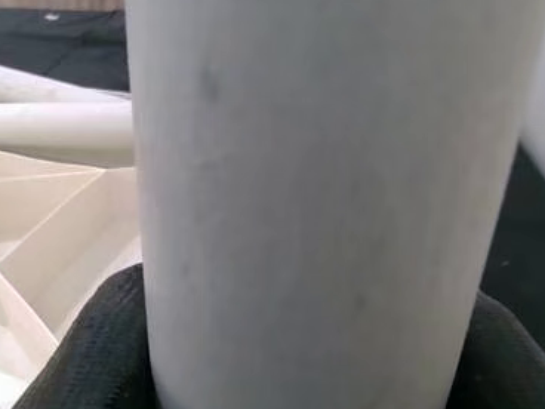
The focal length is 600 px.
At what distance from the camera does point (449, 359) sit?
0.205 ft

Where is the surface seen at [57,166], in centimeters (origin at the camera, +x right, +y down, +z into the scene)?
(-10.9, -1.9, 29.7)

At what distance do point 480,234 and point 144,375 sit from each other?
0.037 m

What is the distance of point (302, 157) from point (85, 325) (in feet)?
0.117

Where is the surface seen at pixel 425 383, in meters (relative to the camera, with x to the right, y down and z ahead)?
(0.015, 0.018, 0.061)

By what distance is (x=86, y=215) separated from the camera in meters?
0.277

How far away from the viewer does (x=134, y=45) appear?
0.185 ft

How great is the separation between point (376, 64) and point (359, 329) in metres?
0.023

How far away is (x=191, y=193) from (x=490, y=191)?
0.089 ft

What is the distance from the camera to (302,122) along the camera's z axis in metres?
0.050

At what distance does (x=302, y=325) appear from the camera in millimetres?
54

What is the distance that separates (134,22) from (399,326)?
0.122 ft

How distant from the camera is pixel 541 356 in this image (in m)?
0.070

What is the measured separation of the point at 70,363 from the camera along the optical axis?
6.4 centimetres

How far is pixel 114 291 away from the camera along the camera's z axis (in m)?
0.074

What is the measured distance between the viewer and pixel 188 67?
0.052 metres

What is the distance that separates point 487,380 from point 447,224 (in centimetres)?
2.2

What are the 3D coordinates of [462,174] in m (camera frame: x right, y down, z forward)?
(0.016, -0.003, 0.054)
